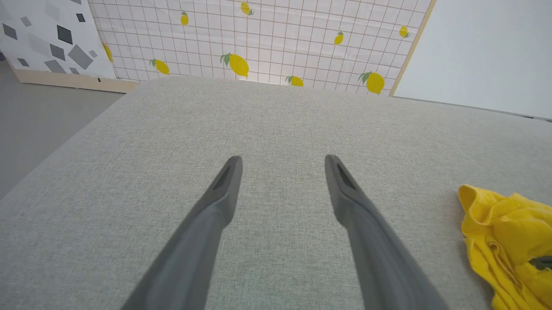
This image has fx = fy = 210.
How far is the garment at (504, 223) from where the picture was taken, in centimeters? Tell me briefly.
Close to 17 cm.

How far is point (364, 165) from where the picture was taken, in centimeters? Tell me briefly.
Close to 24 cm.

How far is the bench at (276, 111) from where the picture was taken, in centimeters? Tell me briefly.
Close to 32 cm.

